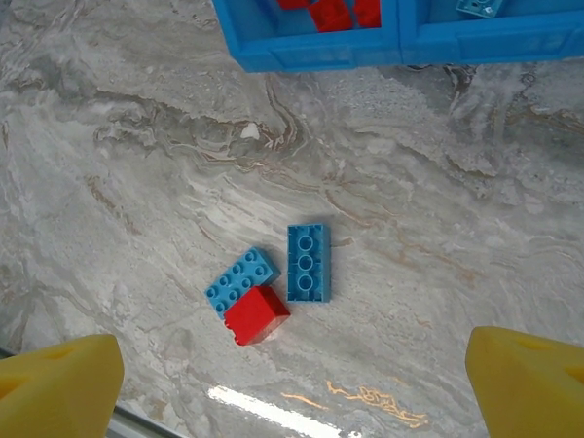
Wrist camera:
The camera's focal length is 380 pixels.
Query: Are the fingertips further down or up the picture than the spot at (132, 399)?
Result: In the picture, the fingertips appear further up.
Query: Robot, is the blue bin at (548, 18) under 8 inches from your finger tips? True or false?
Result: False
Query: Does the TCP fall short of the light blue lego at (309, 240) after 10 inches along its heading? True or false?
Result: False
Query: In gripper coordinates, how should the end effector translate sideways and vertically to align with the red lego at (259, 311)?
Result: Move the gripper 2.5 centimeters to the left and 13.6 centimeters down.
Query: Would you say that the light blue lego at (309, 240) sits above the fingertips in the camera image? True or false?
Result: True.
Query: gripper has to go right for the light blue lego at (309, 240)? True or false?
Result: True
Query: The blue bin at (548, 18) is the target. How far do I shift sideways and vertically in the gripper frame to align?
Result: The sideways and vertical offset from the gripper's axis to the blue bin at (548, 18) is 17.3 centimeters to the right and 7.7 centimeters up.
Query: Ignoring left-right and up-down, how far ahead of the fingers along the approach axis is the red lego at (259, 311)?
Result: The red lego at (259, 311): 17.0 centimeters.
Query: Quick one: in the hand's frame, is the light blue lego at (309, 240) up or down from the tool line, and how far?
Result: Go 9.3 centimeters down.
